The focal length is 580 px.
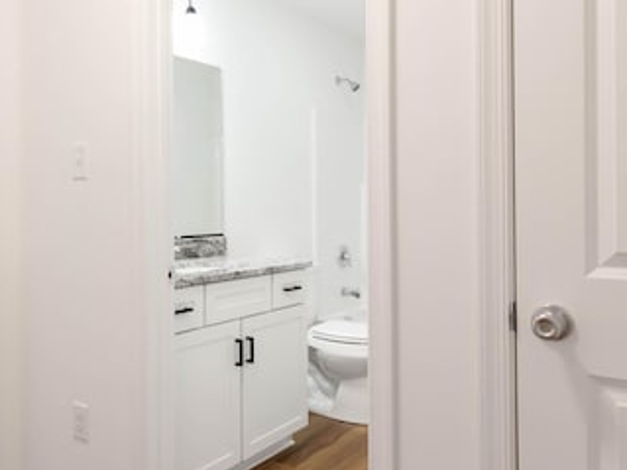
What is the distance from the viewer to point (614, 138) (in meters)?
1.16

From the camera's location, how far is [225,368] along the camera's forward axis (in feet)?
7.67

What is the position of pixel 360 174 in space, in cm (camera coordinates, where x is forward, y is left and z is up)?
(479, -34, 50)

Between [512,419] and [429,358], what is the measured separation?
183mm

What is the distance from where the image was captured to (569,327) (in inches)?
47.1

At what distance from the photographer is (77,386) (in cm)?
187

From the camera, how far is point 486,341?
123 centimetres

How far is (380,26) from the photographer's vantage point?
1304 mm

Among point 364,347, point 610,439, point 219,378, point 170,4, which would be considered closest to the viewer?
point 610,439

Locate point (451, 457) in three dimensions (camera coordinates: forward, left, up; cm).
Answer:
(128, -27, -46)

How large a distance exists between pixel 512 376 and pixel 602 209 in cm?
36

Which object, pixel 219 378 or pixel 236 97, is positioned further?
pixel 236 97

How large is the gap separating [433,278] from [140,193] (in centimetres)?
90

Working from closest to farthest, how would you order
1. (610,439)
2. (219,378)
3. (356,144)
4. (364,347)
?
(610,439) < (219,378) < (364,347) < (356,144)

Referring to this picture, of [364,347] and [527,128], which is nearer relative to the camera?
[527,128]

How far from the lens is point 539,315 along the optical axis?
121 centimetres

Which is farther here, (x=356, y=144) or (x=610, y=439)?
(x=356, y=144)

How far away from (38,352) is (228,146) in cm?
165

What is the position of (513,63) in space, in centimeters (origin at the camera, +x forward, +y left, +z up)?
(122, -38, 34)

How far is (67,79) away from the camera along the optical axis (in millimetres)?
1871

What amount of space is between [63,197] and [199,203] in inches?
45.5

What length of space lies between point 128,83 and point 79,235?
541 millimetres

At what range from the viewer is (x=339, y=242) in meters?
4.39
